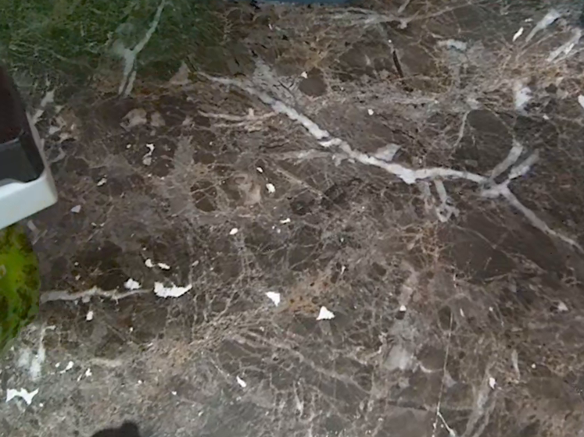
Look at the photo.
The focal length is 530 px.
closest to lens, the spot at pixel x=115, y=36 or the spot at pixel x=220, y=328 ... the spot at pixel x=220, y=328
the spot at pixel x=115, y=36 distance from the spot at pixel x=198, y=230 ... 141 mm
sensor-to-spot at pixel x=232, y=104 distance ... 311 mm
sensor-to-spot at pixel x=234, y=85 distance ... 313 mm
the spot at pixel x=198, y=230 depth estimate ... 299 mm
